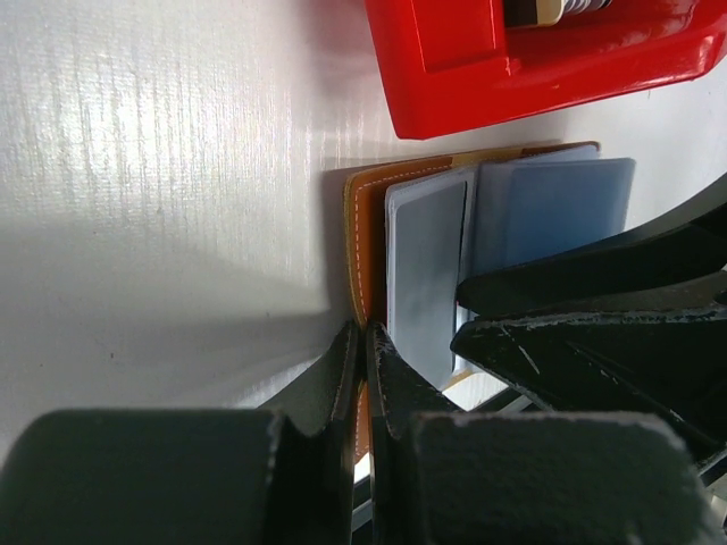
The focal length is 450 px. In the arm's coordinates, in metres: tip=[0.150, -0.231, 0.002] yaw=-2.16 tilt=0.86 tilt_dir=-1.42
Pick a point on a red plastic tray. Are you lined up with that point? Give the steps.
Red plastic tray: pixel (477, 69)
Going straight down, the gripper lands at: (361, 330)
Offset right in the image ≈ -0.003 m
Offset up in the image ≈ 0.076 m
Image right, in the arm's axes = (cos(yaw), sin(yaw)) = (cos(-2.16), sin(-2.16)) = (-0.556, -0.831)
Image up, in the arm's axes = (-sin(yaw), cos(yaw)) = (0.831, -0.556)
Move = offset right · image right + offset up · image up = -0.003 · (-0.556, -0.831) + 0.076 · (0.831, -0.556) = (0.065, -0.040) m
Target = tip + move = (0.150, -0.231) + (0.065, -0.040) = (0.215, -0.271) m
Length of the move = √(0.065² + (-0.040)²) = 0.076 m
Lined up (within 0.02 m)? 0.076 ≥ 0.02, so no
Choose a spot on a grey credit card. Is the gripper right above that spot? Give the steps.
Grey credit card: pixel (426, 273)
Going straight down, the gripper lands at: (361, 330)
Offset right in the image ≈ 0.024 m
Offset up in the image ≈ 0.016 m
Image right, in the arm's axes = (cos(yaw), sin(yaw)) = (cos(-2.16), sin(-2.16)) = (-0.556, -0.831)
Image up, in the arm's axes = (-sin(yaw), cos(yaw)) = (0.831, -0.556)
Move = offset right · image right + offset up · image up = 0.024 · (-0.556, -0.831) + 0.016 · (0.831, -0.556) = (0.000, -0.029) m
Target = tip + move = (0.150, -0.231) + (0.000, -0.029) = (0.150, -0.260) m
Length of the move = √(0.000² + (-0.029)²) = 0.029 m
Lined up (within 0.02 m)? 0.029 ≥ 0.02, so no
